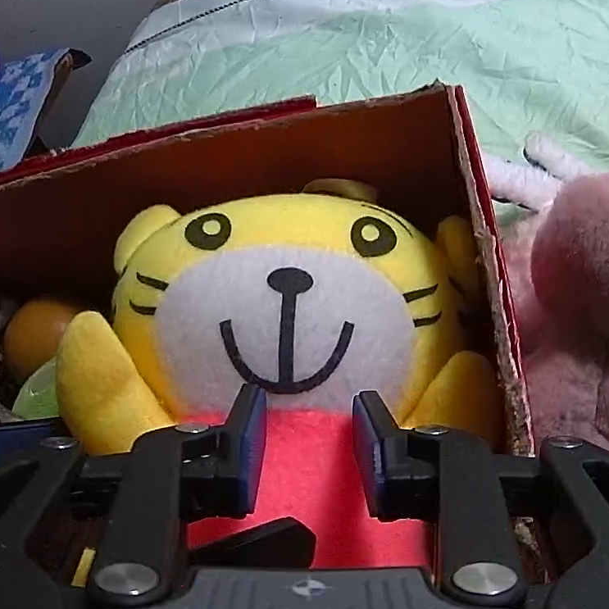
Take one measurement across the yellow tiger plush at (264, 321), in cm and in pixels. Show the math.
Real span ≈ 12.0 cm
Edges: (69, 326), (460, 316)
Span in the image = √((460 - 69)² + (326 - 316)²) = 391 px
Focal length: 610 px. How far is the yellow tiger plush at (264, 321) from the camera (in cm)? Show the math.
Distance = focal length · real span / span in the image = 610 · 12.0 / 391 = 18.7 cm
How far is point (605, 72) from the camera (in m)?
0.370
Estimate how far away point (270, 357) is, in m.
0.167
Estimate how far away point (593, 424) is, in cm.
16.9
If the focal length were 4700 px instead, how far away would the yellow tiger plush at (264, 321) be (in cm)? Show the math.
Distance = focal length · real span / span in the image = 4700 · 12.0 / 391 = 144.2 cm
